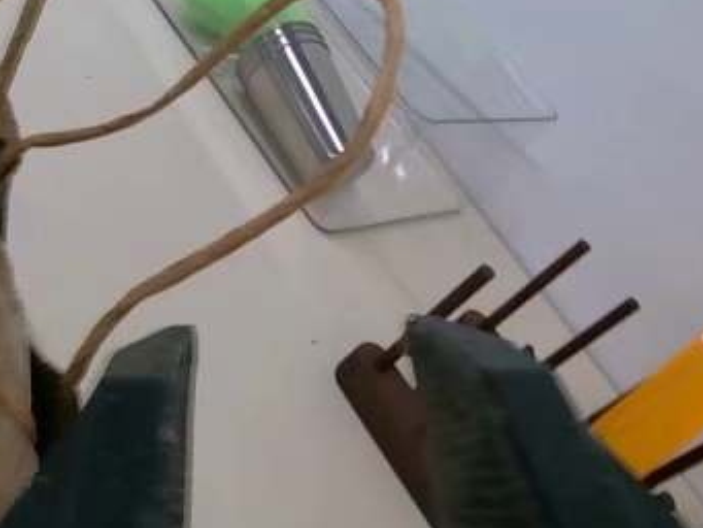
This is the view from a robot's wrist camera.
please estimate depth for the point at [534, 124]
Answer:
60.1 centimeters
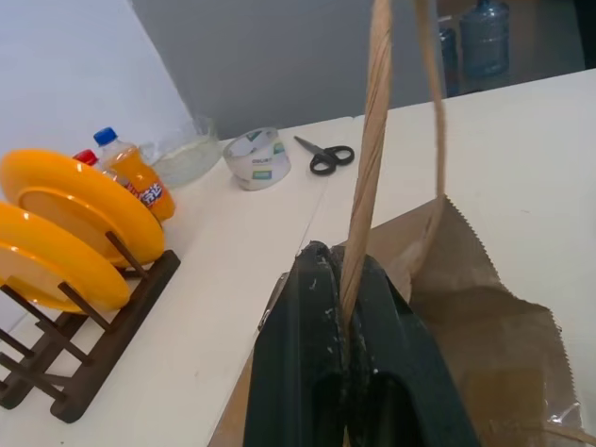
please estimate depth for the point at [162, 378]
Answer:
34.2 centimeters
